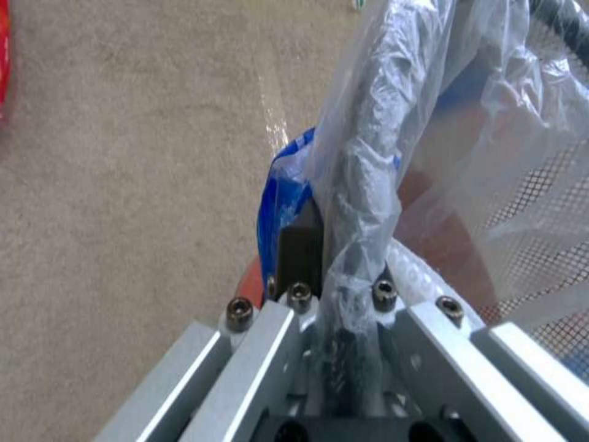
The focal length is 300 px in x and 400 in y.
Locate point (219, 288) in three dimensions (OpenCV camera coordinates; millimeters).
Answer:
(-108, 72, 429)

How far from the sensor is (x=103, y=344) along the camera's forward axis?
357 mm

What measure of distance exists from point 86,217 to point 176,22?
0.31 metres

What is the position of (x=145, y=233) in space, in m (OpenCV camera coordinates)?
(-0.208, 0.013, 0.414)

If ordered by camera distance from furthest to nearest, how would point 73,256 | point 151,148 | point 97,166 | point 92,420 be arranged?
point 151,148
point 97,166
point 73,256
point 92,420

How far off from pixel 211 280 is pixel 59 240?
191 mm

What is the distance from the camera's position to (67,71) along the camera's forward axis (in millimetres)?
442

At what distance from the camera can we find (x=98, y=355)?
35.2 centimetres

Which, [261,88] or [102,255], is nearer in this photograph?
[102,255]

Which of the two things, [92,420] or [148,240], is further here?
[148,240]

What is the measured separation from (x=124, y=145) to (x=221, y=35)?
252 mm

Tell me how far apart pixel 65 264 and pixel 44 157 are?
0.388ft

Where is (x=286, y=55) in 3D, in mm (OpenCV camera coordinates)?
(-19, -256, 623)

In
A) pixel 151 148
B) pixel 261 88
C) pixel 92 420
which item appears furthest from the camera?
pixel 261 88

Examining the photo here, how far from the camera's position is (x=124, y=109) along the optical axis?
1.500ft

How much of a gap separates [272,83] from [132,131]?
25.9cm

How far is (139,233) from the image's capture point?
0.41 meters

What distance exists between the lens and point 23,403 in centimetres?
31.5

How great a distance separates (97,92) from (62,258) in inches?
7.78

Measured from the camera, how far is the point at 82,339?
35.1 cm

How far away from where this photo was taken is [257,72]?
58.0 cm

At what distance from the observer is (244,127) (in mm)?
529

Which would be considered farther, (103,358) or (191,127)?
(191,127)
